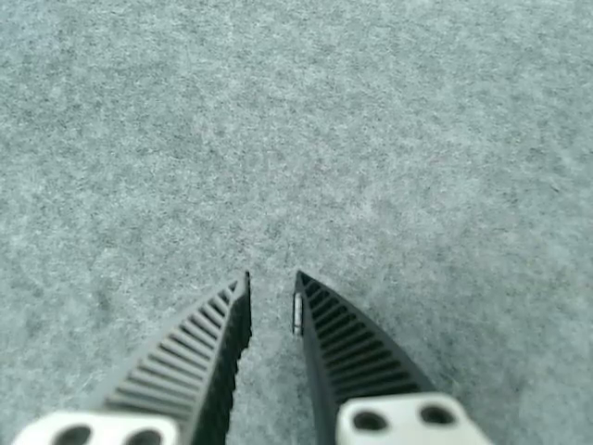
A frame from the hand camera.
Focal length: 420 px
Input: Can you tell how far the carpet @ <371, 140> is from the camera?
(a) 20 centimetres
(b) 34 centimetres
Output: (a) 20 centimetres
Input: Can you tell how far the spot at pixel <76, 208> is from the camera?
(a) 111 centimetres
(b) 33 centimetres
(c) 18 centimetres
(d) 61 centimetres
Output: (c) 18 centimetres
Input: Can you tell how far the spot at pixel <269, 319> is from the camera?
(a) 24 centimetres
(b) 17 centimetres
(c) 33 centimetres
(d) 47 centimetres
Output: (b) 17 centimetres
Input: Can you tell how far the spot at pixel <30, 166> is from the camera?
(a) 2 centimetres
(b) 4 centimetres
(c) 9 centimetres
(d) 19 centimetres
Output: (d) 19 centimetres
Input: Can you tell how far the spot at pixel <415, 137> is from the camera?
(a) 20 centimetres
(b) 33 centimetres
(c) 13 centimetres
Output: (a) 20 centimetres
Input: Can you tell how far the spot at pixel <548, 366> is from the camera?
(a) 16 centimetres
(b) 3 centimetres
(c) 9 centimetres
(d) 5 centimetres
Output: (a) 16 centimetres
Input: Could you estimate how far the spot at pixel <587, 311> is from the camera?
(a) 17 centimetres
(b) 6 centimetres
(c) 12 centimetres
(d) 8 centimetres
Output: (a) 17 centimetres
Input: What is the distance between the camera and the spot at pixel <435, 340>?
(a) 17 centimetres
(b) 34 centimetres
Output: (a) 17 centimetres
